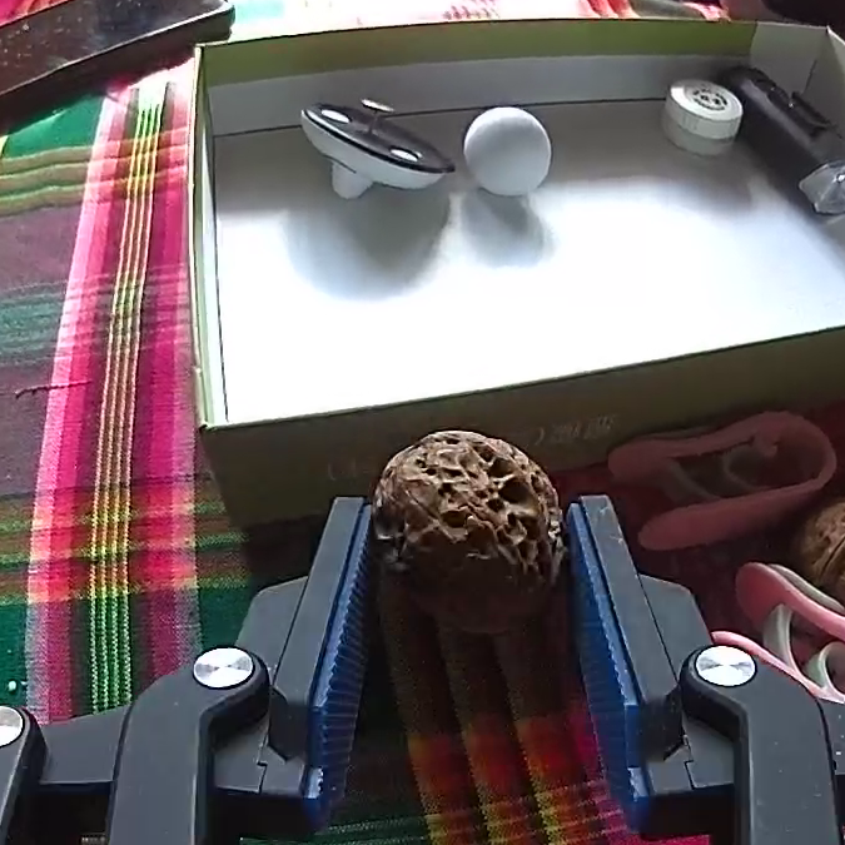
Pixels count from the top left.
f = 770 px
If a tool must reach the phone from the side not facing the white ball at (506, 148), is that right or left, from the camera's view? left
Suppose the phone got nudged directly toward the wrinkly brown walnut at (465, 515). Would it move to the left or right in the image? right
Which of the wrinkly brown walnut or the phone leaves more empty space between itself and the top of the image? the wrinkly brown walnut
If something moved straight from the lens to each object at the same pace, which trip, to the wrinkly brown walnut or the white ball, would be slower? the white ball
